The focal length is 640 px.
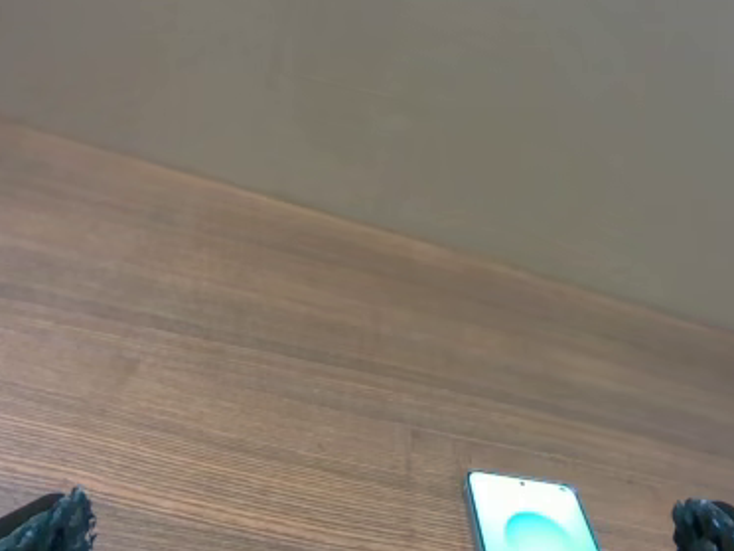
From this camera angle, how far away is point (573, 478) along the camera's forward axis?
1.265 feet

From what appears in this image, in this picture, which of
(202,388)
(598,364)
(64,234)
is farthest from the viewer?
(598,364)

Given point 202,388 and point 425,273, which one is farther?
point 425,273

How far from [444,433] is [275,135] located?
33.3 cm

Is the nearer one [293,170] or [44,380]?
[44,380]

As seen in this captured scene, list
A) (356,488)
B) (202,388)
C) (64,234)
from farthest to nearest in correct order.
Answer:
1. (64,234)
2. (202,388)
3. (356,488)

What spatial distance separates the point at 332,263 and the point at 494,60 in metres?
0.225

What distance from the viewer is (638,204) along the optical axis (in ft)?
2.009

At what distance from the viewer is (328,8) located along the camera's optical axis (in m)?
0.544

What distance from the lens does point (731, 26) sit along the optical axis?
0.534 m

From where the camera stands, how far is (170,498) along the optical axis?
294 mm

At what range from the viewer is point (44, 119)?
1.959ft

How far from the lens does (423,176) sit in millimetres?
609

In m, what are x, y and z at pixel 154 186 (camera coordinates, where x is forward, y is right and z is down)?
(0.569, -0.184, -0.077)

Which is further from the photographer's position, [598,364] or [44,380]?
[598,364]

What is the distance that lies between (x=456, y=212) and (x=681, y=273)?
244 mm

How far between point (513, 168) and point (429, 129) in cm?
8.9

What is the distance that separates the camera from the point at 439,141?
1.943 ft

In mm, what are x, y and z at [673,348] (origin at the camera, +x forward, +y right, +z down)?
(590, 291, 69)

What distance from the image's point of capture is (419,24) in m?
0.546

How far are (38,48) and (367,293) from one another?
0.357m

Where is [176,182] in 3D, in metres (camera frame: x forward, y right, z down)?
(0.590, -0.171, -0.083)

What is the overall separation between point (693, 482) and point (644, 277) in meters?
0.278
